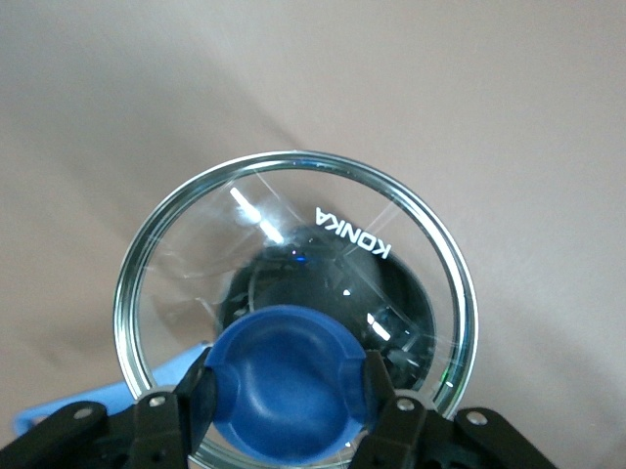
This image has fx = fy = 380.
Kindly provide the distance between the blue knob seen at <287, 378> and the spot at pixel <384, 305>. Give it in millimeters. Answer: 85 mm
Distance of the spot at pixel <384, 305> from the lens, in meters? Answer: 0.21 m
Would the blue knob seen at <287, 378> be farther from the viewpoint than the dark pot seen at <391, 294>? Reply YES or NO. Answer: NO
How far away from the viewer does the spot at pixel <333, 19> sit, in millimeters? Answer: 321 mm
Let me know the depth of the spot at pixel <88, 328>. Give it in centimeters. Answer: 38 cm
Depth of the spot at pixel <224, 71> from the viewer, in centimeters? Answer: 33 cm
